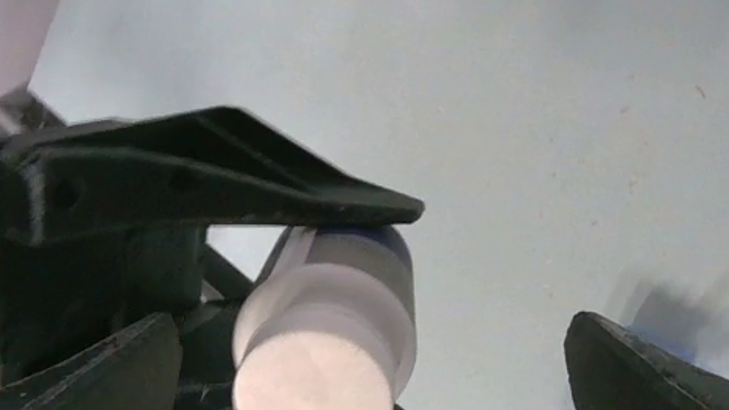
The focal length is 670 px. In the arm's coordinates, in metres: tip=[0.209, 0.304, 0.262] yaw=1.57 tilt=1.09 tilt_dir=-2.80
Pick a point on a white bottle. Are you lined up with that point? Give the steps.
White bottle: pixel (326, 323)
Where the gripper would land if lowered vertically: (624, 319)
Offset right in the image ≈ -0.014 m
Offset up in the image ≈ 0.001 m
Image right, in the arm's axes = (cos(yaw), sin(yaw)) = (cos(1.57), sin(1.57)) = (0.001, 1.000)
Image up, in the arm's axes = (-sin(yaw), cos(yaw)) = (-1.000, 0.001)
Move = offset right · image right + offset up · image up = -0.014 · (0.001, 1.000) + 0.001 · (-1.000, 0.001) = (-0.001, -0.014) m
New position = tip + move = (0.209, 0.304) + (-0.001, -0.014) = (0.208, 0.290) m
Distance to move = √((-0.001)² + (-0.014)²) = 0.014 m
Lined up (within 0.02 m)? 0.014 < 0.02, so yes
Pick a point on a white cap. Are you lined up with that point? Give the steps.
White cap: pixel (312, 390)
Where the gripper would land if lowered vertically: (624, 319)
Offset right in the image ≈ -0.018 m
Offset up in the image ≈ -0.015 m
Image right, in the arm's axes = (cos(yaw), sin(yaw)) = (cos(1.57), sin(1.57)) = (0.001, 1.000)
Image up, in the arm's axes = (-sin(yaw), cos(yaw)) = (-1.000, 0.001)
Move = offset right · image right + offset up · image up = -0.018 · (0.001, 1.000) + (-0.015) · (-1.000, 0.001) = (0.015, -0.018) m
New position = tip + move = (0.209, 0.304) + (0.015, -0.018) = (0.224, 0.286) m
Distance to move = √(0.015² + (-0.018)²) = 0.023 m
Lined up (within 0.02 m)? 0.023 ≥ 0.02, so no
